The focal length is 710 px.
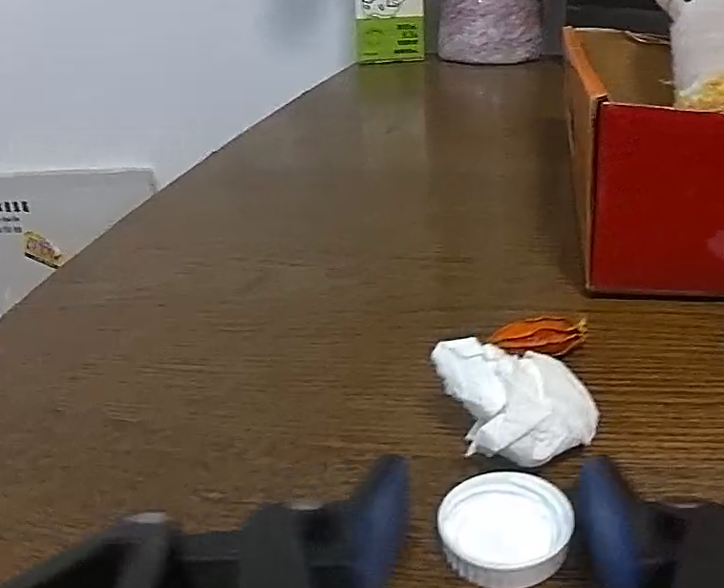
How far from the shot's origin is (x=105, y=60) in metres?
0.952

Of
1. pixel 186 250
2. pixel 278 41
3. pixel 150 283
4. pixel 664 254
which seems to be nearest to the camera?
pixel 664 254

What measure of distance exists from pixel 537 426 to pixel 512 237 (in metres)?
0.156

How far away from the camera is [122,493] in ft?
0.609

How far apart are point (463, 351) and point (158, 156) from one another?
0.905 m

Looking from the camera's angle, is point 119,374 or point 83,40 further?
point 83,40

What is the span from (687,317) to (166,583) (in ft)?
0.679

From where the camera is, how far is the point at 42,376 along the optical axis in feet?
0.795

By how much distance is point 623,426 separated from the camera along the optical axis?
0.189 meters

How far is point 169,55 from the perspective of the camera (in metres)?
0.920

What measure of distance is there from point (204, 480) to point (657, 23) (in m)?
0.631

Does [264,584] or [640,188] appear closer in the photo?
[264,584]

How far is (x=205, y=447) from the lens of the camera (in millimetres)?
201

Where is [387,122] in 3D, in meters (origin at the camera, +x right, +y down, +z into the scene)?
(0.016, -0.123, 0.503)

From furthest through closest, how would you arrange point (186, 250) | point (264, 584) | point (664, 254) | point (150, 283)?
point (186, 250) → point (150, 283) → point (664, 254) → point (264, 584)

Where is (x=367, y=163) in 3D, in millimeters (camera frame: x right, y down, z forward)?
(2, -77, 420)

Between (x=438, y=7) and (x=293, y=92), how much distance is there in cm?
24.9

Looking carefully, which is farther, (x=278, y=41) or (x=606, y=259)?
(x=278, y=41)

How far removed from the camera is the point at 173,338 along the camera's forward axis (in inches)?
10.14

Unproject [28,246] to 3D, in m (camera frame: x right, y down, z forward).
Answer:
(-0.585, -0.080, 1.144)

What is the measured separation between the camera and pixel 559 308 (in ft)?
0.820

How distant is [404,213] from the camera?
345 mm

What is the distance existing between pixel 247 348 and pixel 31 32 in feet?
3.147
